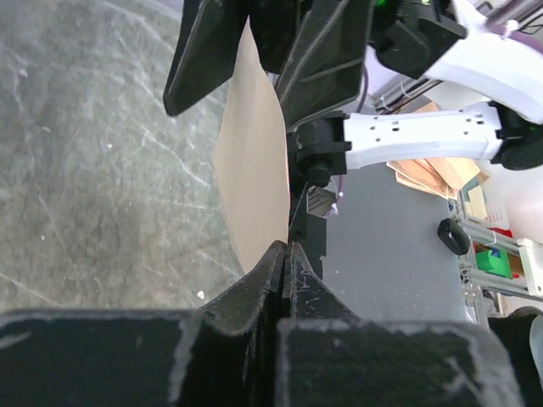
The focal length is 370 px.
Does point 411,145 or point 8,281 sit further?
point 411,145

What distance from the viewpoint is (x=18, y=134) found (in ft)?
1.400

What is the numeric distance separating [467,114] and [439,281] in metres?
0.411

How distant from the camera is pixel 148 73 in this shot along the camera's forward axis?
542mm

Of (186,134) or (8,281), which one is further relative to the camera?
(186,134)

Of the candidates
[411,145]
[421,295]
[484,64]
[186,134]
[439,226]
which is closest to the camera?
[484,64]

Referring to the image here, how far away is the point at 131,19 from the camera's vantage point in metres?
0.559

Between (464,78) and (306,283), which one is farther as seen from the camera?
(464,78)

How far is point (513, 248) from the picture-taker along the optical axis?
3.003 ft

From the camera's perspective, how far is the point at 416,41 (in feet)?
0.948

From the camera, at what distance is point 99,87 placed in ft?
1.627

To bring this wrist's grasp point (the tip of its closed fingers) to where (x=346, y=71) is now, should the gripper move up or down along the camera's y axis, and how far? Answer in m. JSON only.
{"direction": "up", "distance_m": 0.097}

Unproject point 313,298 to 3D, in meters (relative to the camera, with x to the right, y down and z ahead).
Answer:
(0.010, 0.023, 0.087)

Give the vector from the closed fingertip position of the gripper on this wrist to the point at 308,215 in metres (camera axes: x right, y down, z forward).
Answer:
(0.055, 0.002, 0.449)

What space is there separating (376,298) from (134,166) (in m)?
0.435

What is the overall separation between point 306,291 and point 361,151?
398 millimetres

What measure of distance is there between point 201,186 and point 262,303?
45.2 centimetres

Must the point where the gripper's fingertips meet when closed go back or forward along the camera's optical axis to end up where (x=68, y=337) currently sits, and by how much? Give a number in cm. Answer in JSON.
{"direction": "back", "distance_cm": 11.5}

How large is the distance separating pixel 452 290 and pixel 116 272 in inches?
25.48

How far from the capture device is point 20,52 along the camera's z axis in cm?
46.0

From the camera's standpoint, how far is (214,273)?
0.487 metres

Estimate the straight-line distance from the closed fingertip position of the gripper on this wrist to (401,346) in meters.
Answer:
0.118

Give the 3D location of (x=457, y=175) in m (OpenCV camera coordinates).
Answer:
(0.437, -0.065, 0.824)

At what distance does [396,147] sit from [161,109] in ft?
1.081

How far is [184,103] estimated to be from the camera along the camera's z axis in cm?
20.7

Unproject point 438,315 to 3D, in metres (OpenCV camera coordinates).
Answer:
(0.327, 0.221, 0.689)

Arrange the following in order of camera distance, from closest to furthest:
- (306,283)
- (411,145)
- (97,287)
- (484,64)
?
(306,283) < (484,64) < (97,287) < (411,145)
